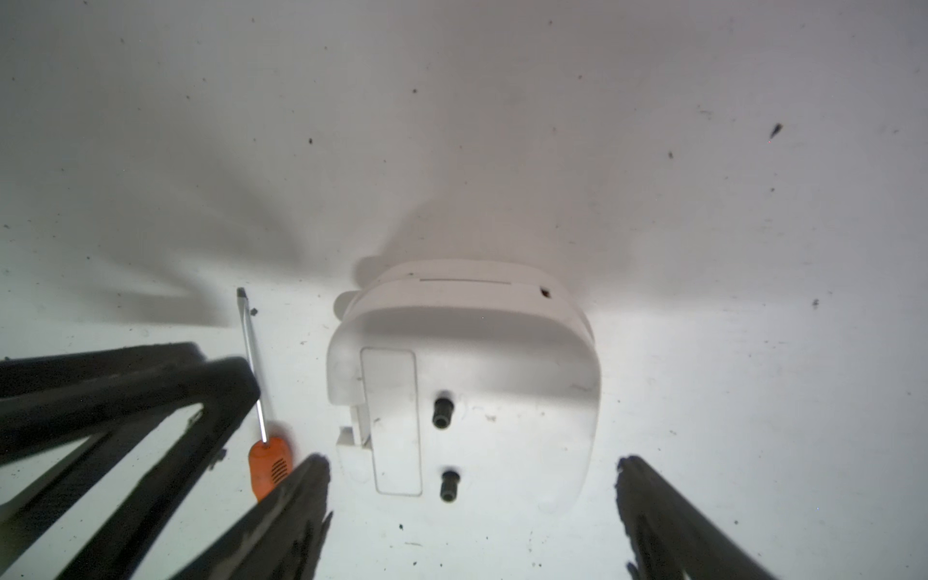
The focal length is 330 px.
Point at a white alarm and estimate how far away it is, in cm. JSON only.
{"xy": [463, 362], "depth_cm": 10.0}
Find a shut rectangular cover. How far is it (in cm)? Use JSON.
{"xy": [392, 421], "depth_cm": 11.0}
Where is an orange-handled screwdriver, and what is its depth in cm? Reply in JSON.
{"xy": [269, 467], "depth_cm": 15.7}
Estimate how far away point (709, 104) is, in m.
0.10
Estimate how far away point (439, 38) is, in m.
0.10
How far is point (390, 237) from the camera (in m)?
0.13
